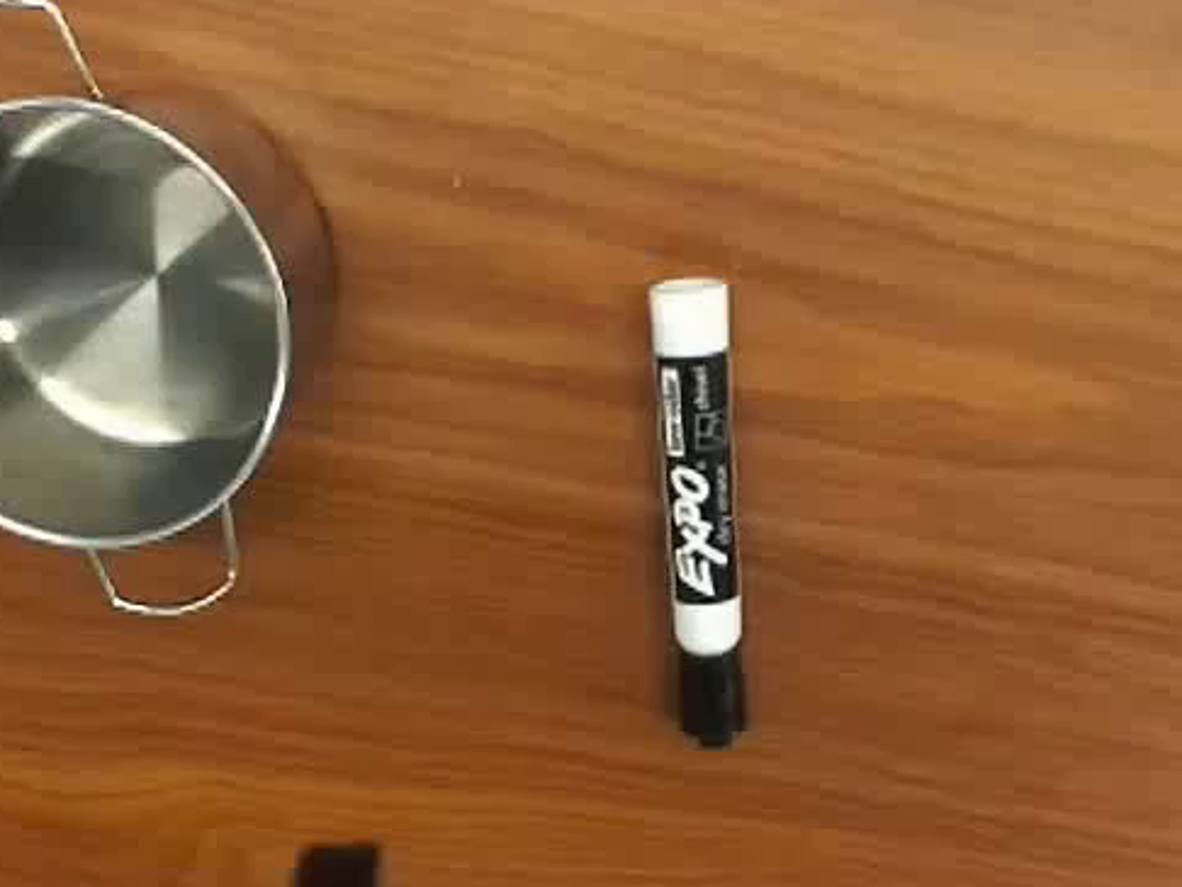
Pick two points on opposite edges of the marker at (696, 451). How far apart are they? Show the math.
True span ≈ 12.1 cm
Edge pixels: (687, 277), (713, 746)
Apparent span = √((713 - 687)² + (746 - 277)²) = 470 px
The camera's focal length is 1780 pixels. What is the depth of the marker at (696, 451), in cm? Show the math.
Distance from the camera = focal length × true span / apparent span = 1780 × 12.1 / 470 = 45.8 cm
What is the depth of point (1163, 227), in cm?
42.0
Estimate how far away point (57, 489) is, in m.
0.417
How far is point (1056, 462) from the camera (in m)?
0.446
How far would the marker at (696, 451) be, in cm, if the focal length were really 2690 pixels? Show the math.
Distance from the camera = focal length × true span / apparent span = 2690 × 12.1 / 470 = 69.3 cm
